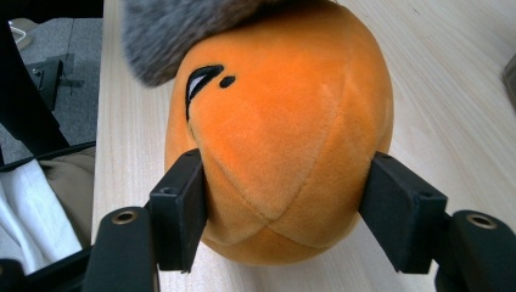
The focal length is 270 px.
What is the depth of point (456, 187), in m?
0.188
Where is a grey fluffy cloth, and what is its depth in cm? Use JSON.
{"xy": [166, 24], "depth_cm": 11.9}
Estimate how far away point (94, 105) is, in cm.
110.6
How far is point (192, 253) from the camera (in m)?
0.075
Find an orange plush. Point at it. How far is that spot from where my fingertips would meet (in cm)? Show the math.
Where the fingertips would meet: at (278, 161), depth: about 11.2 cm
Orange plush: at (281, 100), depth: about 7.5 cm
Ahead = object depth - fingertip depth = 7.5 - 11.2 = -3.7 cm
Right of the fingertips: about -0.2 cm
Down from the fingertips: about -1.9 cm
Distance = sqrt(ahead^2 + right^2 + down^2) = sqrt((-3.7)^2 + (-0.2)^2 + (-1.9)^2) = 4.2 cm
